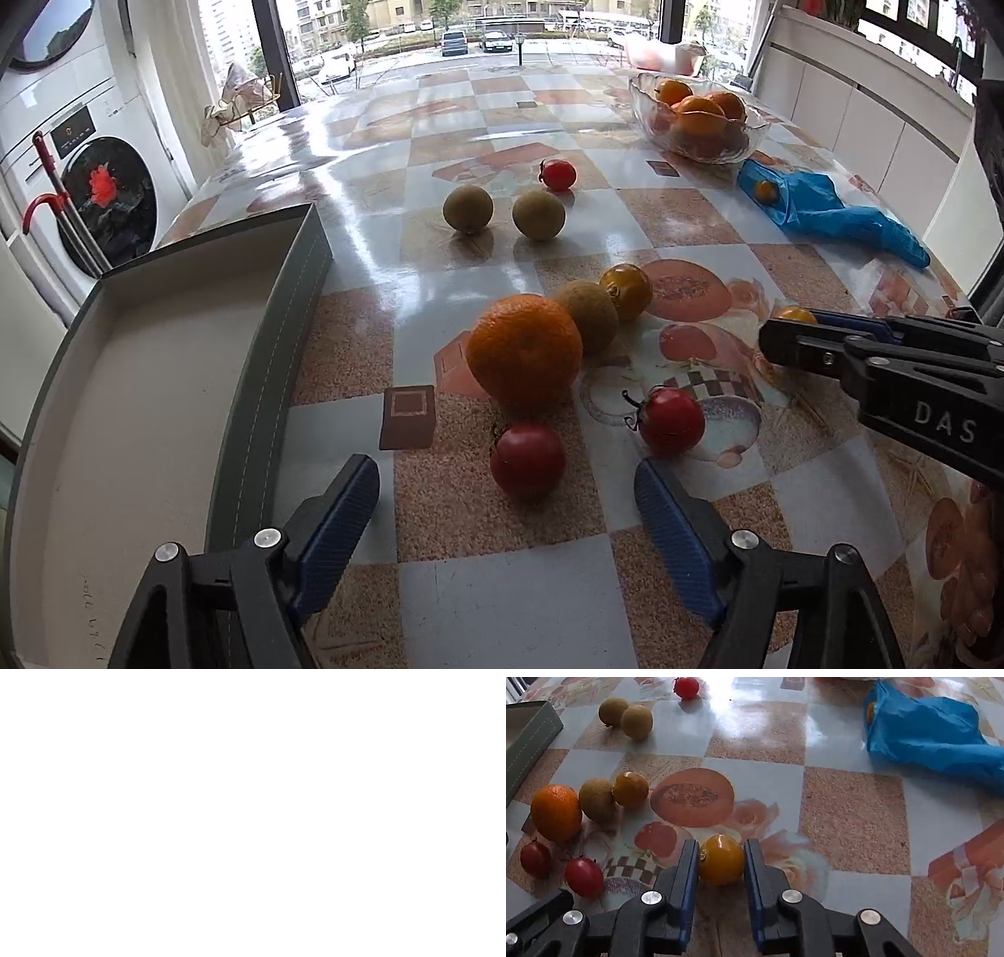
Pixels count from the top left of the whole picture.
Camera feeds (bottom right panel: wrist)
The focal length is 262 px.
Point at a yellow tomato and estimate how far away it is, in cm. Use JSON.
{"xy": [721, 859], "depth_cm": 10.9}
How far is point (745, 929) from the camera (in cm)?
10.9
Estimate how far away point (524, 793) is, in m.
0.192
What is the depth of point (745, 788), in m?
0.155
